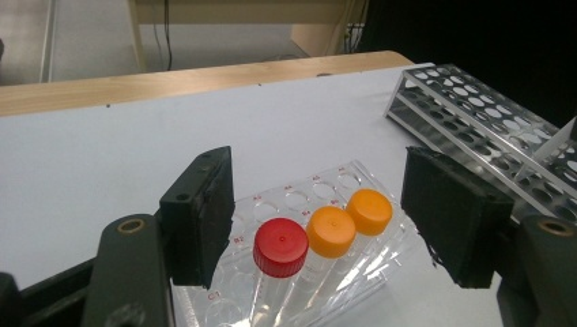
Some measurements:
Is the orange cap at (331,230)'s width under 1 centimetre? (Y/N)
=> N
